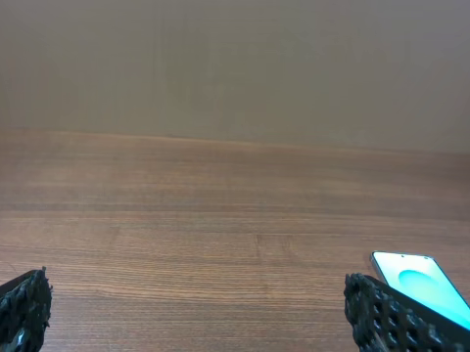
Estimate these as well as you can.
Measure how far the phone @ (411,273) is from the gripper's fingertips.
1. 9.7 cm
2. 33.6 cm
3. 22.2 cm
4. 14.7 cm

2

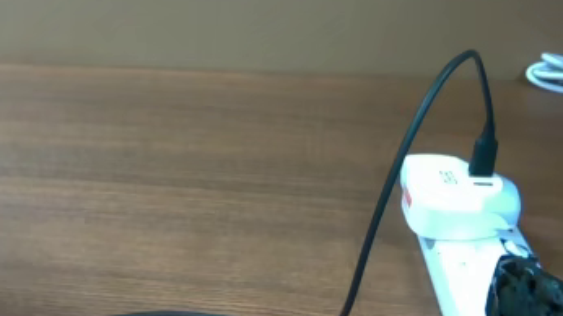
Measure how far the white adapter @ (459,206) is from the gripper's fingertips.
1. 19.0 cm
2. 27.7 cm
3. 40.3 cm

2

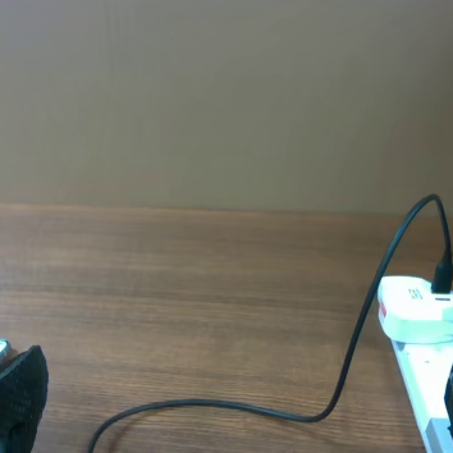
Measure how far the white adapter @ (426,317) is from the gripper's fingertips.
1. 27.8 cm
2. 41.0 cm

1

